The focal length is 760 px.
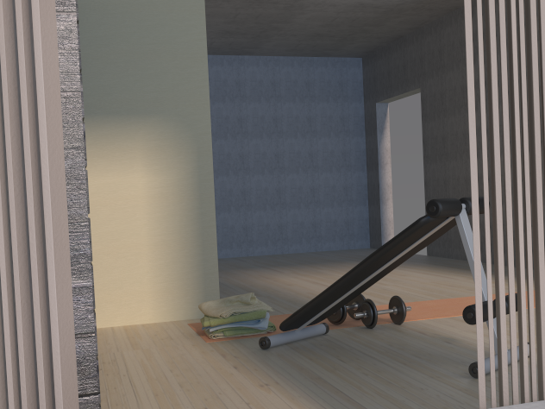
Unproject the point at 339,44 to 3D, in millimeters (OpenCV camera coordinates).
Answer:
(881, -2099, 10066)

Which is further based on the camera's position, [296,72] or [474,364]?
[296,72]

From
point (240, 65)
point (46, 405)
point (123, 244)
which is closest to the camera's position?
point (46, 405)

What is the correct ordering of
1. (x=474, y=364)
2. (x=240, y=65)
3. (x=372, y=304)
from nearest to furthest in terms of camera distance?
(x=474, y=364)
(x=372, y=304)
(x=240, y=65)

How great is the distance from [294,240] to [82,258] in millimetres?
8810

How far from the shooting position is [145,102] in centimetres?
510

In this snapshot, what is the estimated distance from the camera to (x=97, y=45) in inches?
198

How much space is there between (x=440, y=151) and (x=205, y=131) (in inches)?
171

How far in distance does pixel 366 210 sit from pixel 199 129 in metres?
6.23

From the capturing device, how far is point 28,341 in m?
1.54

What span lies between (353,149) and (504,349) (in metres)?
9.35

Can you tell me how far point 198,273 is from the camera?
5179 mm

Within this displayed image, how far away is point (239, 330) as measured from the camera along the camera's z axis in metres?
4.39

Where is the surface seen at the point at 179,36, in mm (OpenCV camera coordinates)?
(-607, -1106, 5157)

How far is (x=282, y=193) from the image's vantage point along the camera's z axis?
35.4ft

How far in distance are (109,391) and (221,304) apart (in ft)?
4.50

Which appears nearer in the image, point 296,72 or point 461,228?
point 461,228

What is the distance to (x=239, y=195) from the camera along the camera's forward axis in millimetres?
10631

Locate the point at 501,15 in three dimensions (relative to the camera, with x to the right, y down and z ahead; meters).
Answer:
(0.55, -0.45, 1.80)

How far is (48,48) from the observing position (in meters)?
1.56

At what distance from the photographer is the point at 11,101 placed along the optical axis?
1.54 metres

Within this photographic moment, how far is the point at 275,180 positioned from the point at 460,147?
317 centimetres

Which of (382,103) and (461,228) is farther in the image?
(382,103)
